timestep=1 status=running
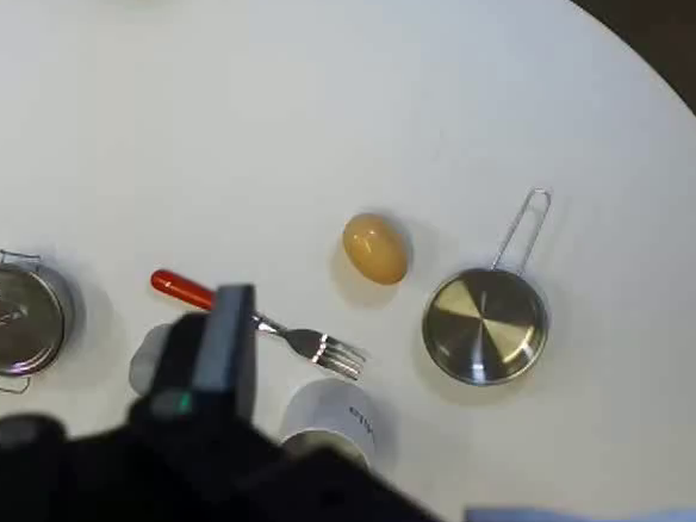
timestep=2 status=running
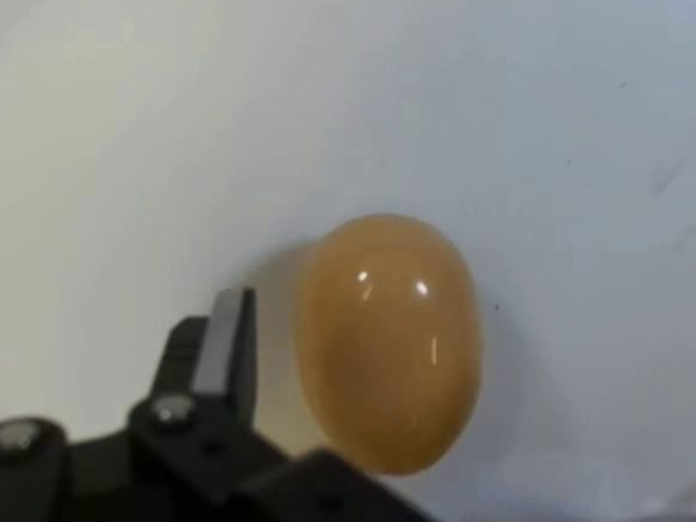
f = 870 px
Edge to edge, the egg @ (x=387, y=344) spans 41 mm.
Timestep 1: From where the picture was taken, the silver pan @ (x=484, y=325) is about 698 mm away.
